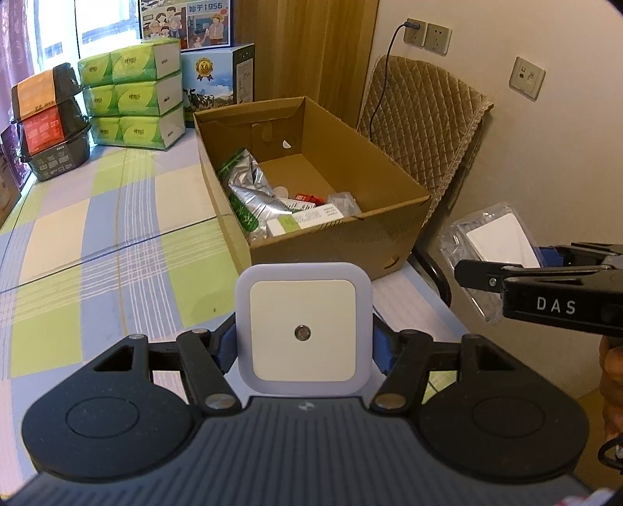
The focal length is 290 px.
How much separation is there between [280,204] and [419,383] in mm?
306

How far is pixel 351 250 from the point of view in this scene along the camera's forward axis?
0.983ft

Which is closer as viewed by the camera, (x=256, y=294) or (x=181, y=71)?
(x=256, y=294)

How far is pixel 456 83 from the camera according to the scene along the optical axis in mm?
597

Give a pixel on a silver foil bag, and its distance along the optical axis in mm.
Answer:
(253, 187), 381 mm

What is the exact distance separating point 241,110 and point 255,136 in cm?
6.2

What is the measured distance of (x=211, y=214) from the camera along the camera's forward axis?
451 mm

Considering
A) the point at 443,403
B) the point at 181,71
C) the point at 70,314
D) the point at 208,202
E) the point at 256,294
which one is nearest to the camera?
the point at 443,403

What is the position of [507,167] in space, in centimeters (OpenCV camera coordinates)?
(53.0, -21.4, 61.2)

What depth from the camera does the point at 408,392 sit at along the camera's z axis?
6.3cm

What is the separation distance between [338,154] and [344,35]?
2.024ft

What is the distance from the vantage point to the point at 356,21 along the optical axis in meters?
0.732

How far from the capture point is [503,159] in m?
0.615

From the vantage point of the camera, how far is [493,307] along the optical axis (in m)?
0.163

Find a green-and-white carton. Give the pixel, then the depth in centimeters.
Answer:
(304,220), 26.7 centimeters

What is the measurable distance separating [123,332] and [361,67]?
1.039 metres

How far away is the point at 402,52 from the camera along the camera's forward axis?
0.745 metres

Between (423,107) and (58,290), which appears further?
(423,107)

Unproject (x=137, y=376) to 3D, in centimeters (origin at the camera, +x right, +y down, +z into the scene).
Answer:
(-4.7, 3.5, 6.5)
